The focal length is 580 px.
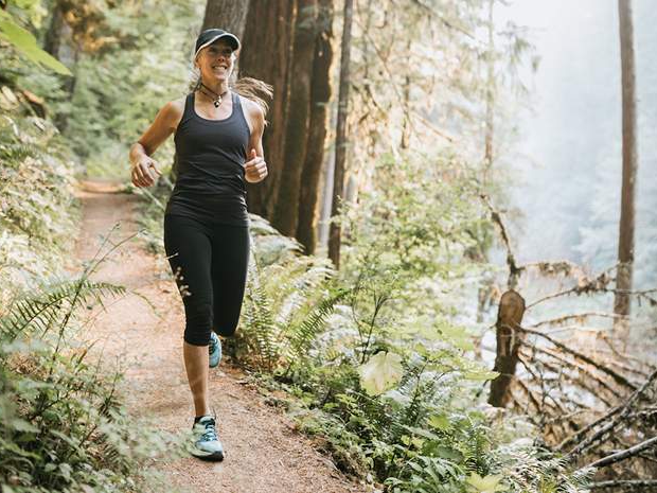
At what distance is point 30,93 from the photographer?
434 inches

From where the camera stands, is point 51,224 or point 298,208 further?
point 298,208

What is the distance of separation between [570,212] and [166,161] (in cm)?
5149

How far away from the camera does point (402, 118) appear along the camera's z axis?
12191 mm

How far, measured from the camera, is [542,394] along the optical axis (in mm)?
6592

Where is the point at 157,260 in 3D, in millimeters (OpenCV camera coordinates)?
(-2437, 196, 8271)

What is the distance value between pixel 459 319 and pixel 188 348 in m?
11.4

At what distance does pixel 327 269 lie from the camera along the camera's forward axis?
6445 mm

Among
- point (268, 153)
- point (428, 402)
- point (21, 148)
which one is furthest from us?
point (268, 153)

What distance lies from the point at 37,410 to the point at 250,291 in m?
2.99

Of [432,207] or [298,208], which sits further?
[432,207]

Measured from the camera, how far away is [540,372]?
637 centimetres

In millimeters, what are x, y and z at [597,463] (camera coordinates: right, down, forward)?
(2303, 1863, 5009)

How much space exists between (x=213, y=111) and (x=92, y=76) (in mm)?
20773

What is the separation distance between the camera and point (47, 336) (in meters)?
3.32

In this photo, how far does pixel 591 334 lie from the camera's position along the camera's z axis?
25.9 ft

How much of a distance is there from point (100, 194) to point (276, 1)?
728cm

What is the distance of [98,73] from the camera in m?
21.9

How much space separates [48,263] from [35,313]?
138 inches

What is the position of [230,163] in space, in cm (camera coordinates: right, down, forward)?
(-61, -51, 360)

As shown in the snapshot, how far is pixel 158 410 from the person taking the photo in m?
4.01

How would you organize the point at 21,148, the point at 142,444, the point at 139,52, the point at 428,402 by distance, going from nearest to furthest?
the point at 142,444, the point at 428,402, the point at 21,148, the point at 139,52

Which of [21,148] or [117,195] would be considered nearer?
[21,148]
